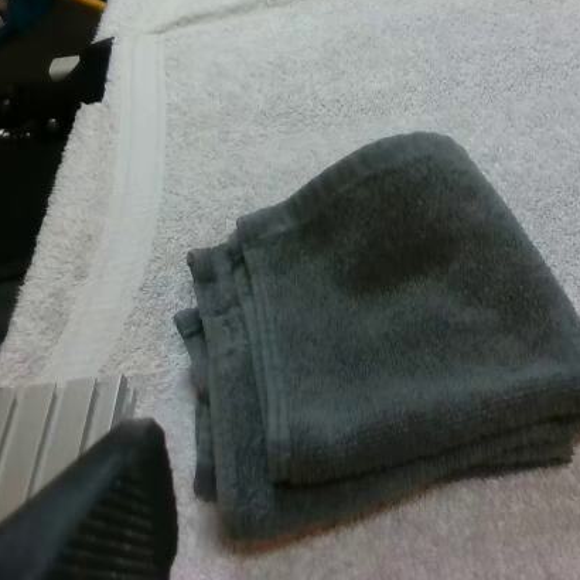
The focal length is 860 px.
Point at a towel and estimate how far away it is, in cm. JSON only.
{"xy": [396, 347], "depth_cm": 33.1}
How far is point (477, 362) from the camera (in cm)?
32.0
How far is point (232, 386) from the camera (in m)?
0.339
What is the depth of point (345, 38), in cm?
53.2
